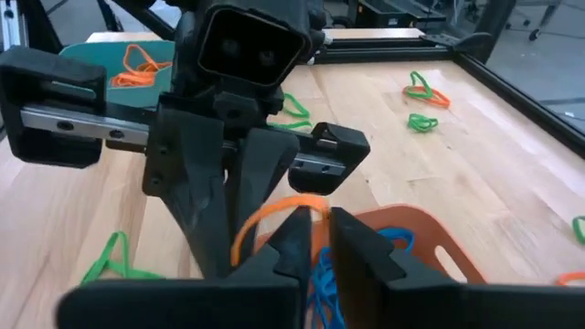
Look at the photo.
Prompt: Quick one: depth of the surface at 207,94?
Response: Its depth is about 14.7 centimetres.

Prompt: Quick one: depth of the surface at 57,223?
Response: Its depth is about 27.4 centimetres.

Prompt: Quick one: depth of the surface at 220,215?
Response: Its depth is about 12.5 centimetres.

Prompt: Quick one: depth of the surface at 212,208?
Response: Its depth is about 12.5 centimetres.

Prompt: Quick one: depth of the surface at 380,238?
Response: Its depth is about 7.9 centimetres.

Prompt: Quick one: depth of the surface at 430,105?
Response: Its depth is about 46.4 centimetres.

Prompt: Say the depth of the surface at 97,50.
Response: About 43.2 centimetres from the camera.

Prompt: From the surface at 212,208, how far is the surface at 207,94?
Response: Roughly 5.9 centimetres.

